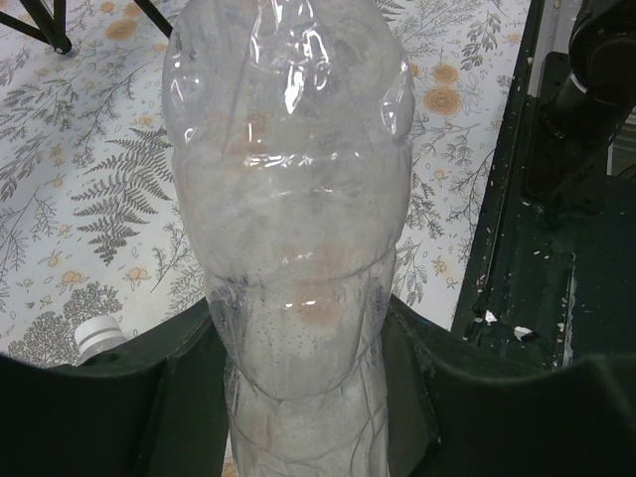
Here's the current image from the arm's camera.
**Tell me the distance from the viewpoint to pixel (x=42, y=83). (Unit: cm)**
45.0

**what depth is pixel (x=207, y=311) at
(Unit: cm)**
11.0

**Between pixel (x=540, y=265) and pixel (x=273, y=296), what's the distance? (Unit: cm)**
31.7

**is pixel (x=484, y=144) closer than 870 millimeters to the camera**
Yep.

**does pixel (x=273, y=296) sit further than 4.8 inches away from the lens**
Nope.

